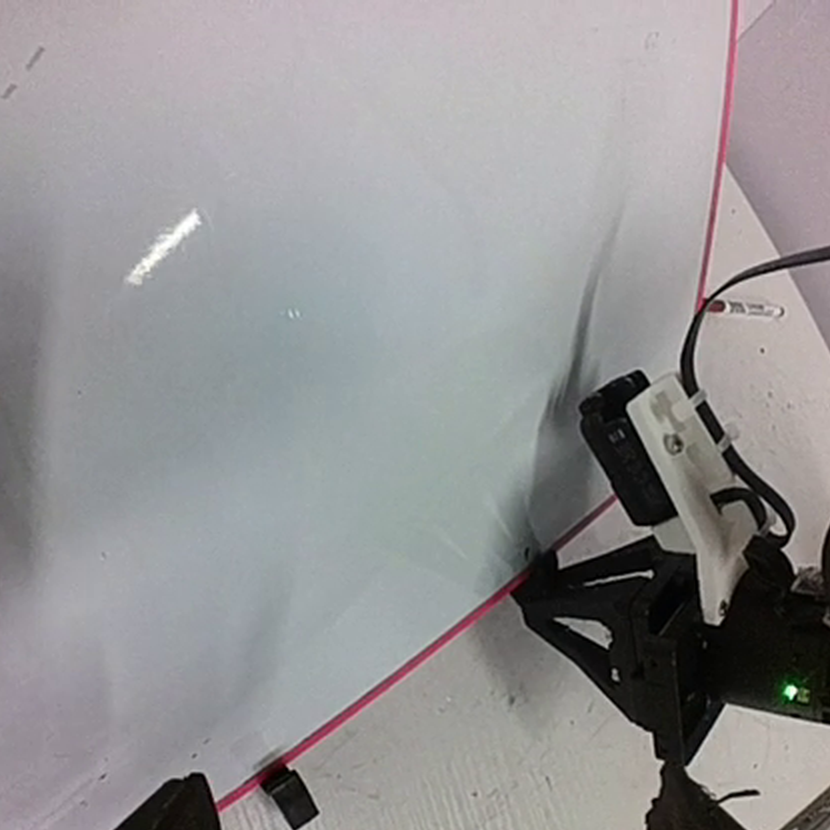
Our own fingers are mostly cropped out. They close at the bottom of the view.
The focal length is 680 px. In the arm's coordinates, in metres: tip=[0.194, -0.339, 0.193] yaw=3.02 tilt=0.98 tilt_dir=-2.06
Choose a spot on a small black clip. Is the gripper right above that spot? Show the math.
Small black clip: at (283, 785)
Going straight down, the gripper lands at: (228, 778)
Offset right in the image ≈ 0.023 m
Offset up in the image ≈ -0.001 m
Image right, in the arm's axes = (cos(yaw), sin(yaw)) = (cos(3.02), sin(3.02)) = (-0.993, 0.121)
Image up, in the arm's axes = (-sin(yaw), cos(yaw)) = (-0.121, -0.993)
Move = offset right × image right + offset up × image up = 0.023 × (-0.993, 0.121) + (-0.001) × (-0.121, -0.993) = (-0.023, 0.004) m
Target = tip + move = (0.194, -0.339) + (-0.023, 0.004) = (0.171, -0.335) m
Distance to move = √((-0.023)² + 0.004²) = 0.023 m
Lined up (within 0.02 m)? 0.023 ≥ 0.02, so no
